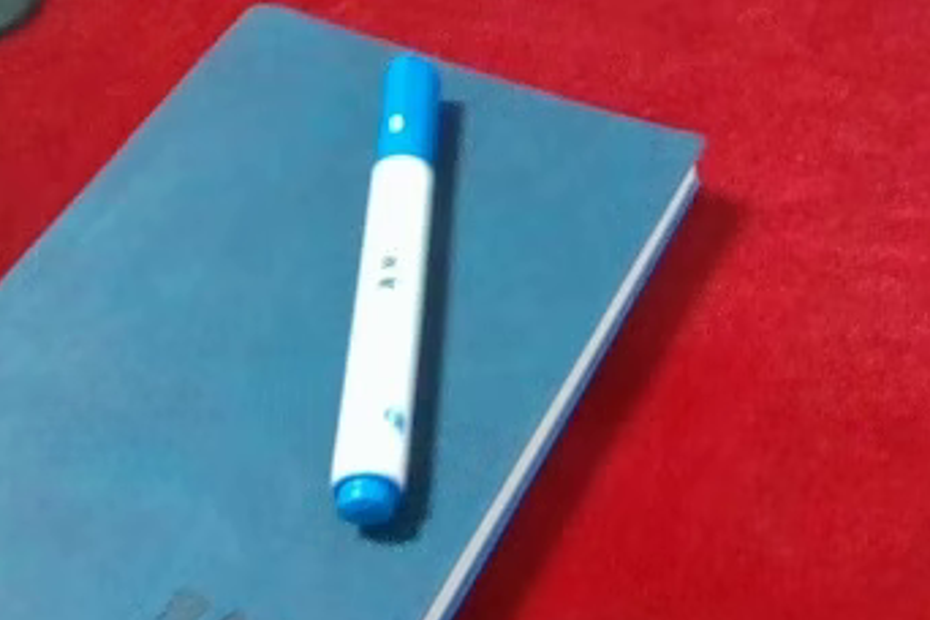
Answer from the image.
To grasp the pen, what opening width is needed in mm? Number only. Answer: 16
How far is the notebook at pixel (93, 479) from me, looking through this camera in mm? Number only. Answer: 400
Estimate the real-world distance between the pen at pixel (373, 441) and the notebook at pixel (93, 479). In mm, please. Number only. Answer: 73
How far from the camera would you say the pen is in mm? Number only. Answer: 382
